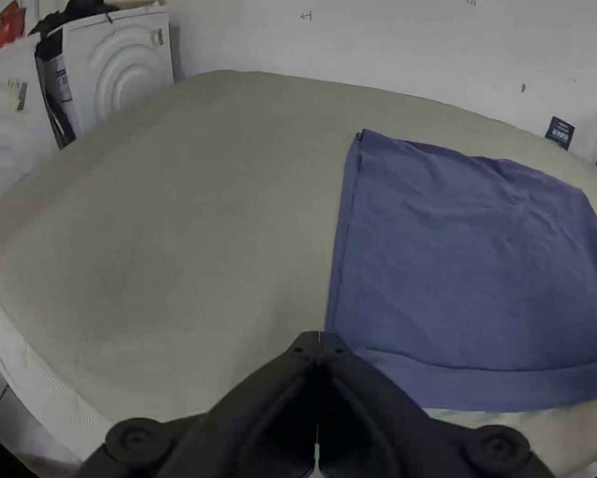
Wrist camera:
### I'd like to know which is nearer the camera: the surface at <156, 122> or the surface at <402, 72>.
the surface at <156, 122>

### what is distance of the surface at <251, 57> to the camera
97.4 centimeters

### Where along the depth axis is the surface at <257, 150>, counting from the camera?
43.7 centimeters

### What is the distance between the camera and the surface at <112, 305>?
23.3 centimeters

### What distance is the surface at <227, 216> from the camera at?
31.8 centimeters

